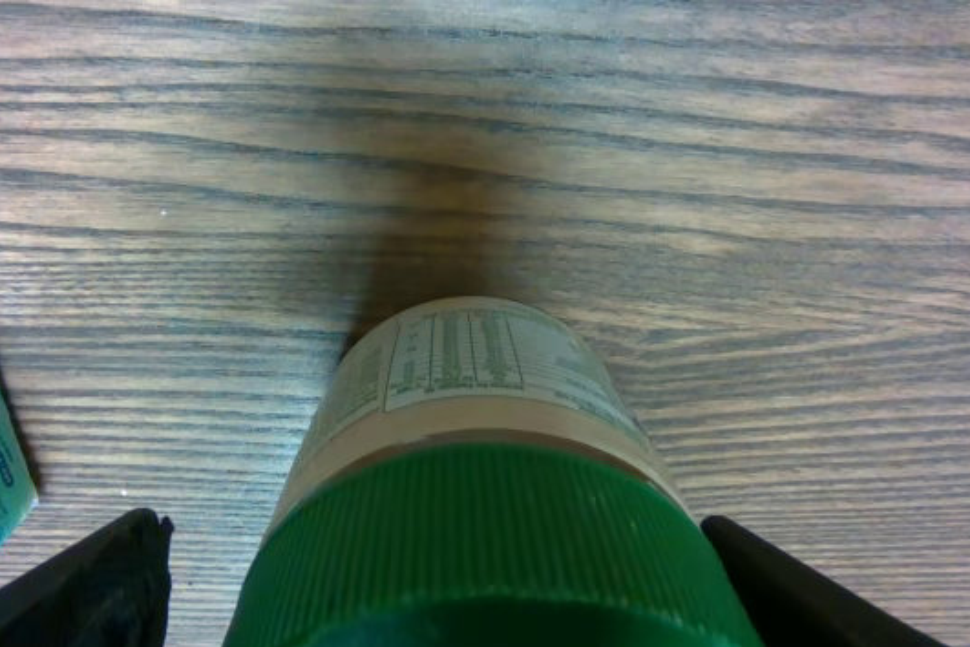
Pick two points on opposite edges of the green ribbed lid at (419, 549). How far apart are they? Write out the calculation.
Actual size ≈ 5.6 cm
Endpoints: (259, 550), (711, 548)
Size in the image = √((711 − 259)² + (550 − 548)²) = 452 px
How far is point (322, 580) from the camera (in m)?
0.061
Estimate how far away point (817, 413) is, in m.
0.139
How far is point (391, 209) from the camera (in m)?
0.122
